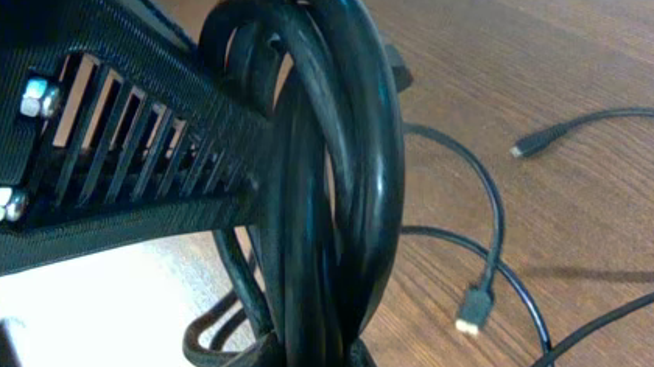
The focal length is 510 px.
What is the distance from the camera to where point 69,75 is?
0.268 feet

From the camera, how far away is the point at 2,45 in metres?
0.07

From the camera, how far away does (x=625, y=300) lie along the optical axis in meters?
0.33

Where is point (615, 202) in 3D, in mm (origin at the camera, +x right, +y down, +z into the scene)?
(209, 14, 364)

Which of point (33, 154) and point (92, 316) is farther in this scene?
point (92, 316)

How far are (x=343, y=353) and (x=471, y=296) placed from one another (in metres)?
0.31

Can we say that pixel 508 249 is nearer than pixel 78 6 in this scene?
No

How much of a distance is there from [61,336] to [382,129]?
0.52 metres

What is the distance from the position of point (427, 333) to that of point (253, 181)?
0.29 metres

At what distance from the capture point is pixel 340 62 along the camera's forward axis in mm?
82

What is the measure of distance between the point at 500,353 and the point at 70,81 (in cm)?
33.7

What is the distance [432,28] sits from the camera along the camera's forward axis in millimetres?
505

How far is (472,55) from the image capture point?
1.546ft

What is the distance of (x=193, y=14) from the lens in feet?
2.18

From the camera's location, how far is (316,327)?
0.270ft

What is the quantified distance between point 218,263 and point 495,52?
320 millimetres

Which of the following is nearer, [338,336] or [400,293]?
[338,336]

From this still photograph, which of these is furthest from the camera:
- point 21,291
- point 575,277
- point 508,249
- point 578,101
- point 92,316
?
point 21,291

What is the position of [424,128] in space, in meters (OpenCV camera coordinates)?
(0.087, -0.049, 0.452)

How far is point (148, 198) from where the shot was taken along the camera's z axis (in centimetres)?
10.2

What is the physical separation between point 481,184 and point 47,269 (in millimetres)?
456

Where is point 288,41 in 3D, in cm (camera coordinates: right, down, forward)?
(-0.6, -2.4, 8.5)

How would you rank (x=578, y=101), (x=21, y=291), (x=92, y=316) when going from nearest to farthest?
1. (x=578, y=101)
2. (x=92, y=316)
3. (x=21, y=291)
